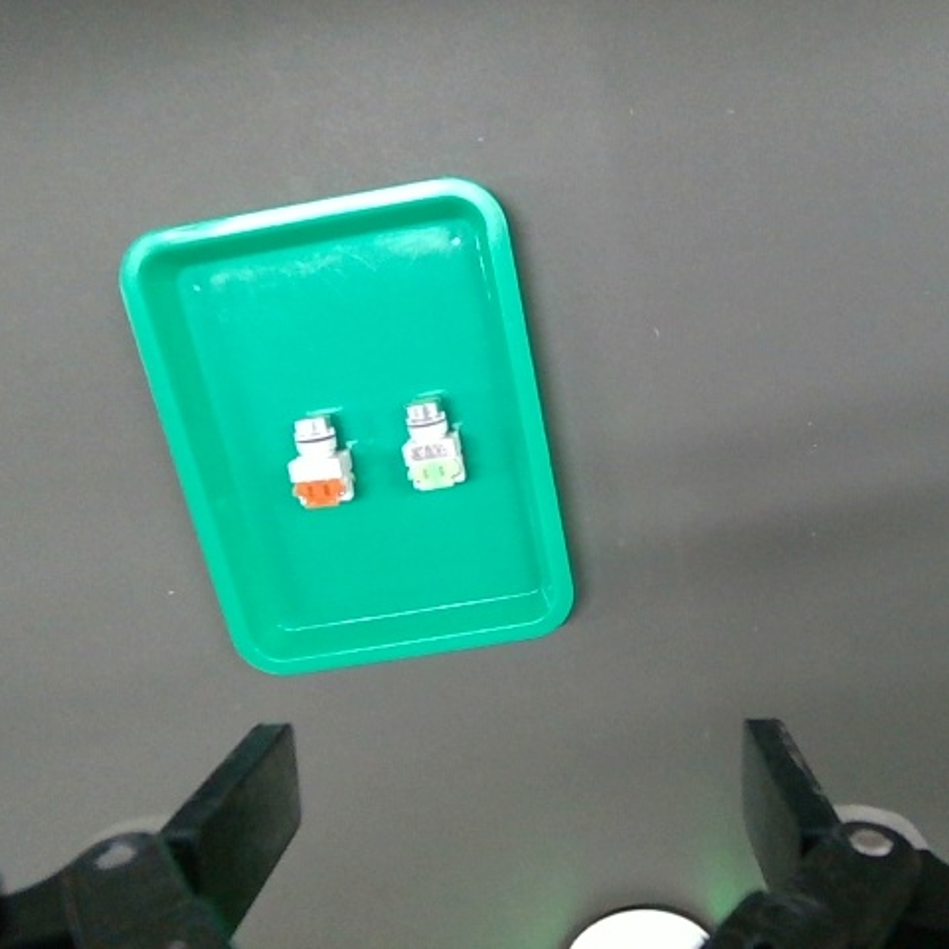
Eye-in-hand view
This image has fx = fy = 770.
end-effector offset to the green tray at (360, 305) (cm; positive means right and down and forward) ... [-13.9, -15.4, 39.1]
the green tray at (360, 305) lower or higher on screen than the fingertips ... higher
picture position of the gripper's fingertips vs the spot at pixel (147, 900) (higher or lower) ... higher
